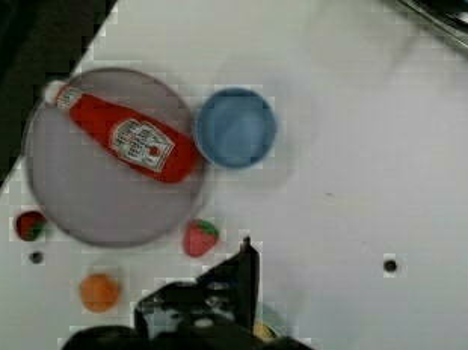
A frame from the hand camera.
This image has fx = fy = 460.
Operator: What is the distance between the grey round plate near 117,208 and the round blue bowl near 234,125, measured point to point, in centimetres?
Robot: roughly 19.2 centimetres
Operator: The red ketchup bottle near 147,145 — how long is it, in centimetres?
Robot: I'd put the red ketchup bottle near 147,145 at 21.8 centimetres.
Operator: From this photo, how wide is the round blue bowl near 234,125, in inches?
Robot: My estimate is 3.9 inches.
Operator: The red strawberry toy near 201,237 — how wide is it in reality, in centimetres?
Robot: My estimate is 5.0 centimetres.
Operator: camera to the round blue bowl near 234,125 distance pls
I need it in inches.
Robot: Its depth is about 24.3 inches.
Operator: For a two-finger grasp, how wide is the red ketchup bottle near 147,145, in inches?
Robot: I'd put it at 2.3 inches.
